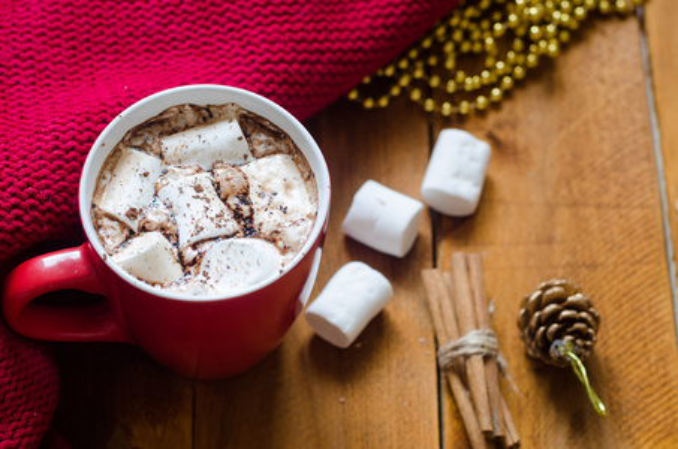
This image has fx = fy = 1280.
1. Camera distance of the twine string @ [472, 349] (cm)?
50.5 centimetres
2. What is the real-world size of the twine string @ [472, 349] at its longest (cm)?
2.6 centimetres
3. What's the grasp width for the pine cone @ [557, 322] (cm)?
3.3 centimetres
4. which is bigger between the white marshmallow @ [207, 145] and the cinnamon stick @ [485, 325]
The cinnamon stick
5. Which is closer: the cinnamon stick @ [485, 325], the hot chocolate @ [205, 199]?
The hot chocolate
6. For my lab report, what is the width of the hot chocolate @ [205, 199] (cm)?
7.8 centimetres
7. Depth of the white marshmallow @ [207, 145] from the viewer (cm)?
45.0 centimetres
